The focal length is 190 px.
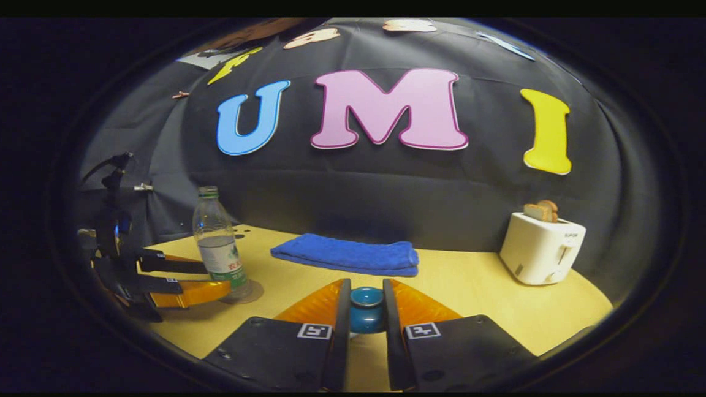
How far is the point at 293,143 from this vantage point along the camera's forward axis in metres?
0.47

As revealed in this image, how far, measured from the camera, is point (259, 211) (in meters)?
0.60

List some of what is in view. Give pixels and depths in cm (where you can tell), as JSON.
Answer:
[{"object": "blue teacup lid", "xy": [367, 309], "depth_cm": 10.1}, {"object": "white toaster", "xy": [542, 248]}, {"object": "bottle", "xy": [216, 235], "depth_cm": 18.9}]

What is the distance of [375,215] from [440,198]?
171 mm

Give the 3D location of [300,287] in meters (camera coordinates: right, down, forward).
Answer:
(-0.100, 0.180, 0.292)

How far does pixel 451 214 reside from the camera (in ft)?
1.34

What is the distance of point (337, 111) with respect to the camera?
41.3cm

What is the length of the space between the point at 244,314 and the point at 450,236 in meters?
0.50

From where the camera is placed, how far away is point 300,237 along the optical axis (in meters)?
0.51

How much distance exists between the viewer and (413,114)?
14.36 inches

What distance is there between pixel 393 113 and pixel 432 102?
0.331 feet

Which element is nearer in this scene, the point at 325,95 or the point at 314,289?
the point at 314,289

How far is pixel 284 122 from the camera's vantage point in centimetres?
46.0

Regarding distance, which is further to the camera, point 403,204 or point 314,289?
point 403,204

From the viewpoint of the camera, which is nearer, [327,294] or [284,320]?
[284,320]

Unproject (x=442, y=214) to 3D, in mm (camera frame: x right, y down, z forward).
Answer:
(218, 39, 418)

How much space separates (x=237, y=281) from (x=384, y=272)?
284 millimetres

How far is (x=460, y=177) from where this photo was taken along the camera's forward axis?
14.81 inches
